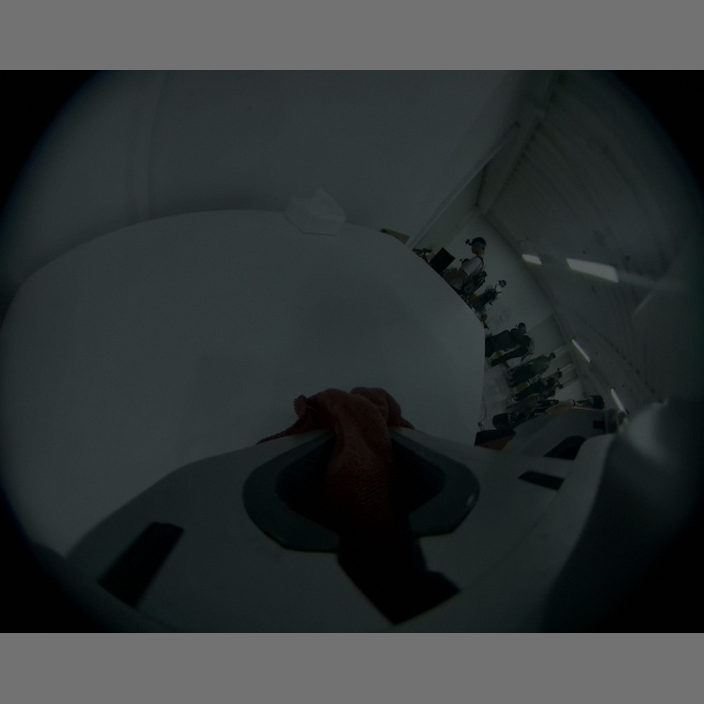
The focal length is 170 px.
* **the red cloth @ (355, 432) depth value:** 4 inches
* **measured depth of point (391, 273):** 15 inches
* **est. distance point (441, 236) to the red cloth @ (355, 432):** 192 inches
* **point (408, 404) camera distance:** 7 inches
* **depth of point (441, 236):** 134 inches
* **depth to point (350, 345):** 8 inches
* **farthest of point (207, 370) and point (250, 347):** Point (250, 347)
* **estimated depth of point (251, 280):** 7 inches
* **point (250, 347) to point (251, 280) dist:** 4 inches
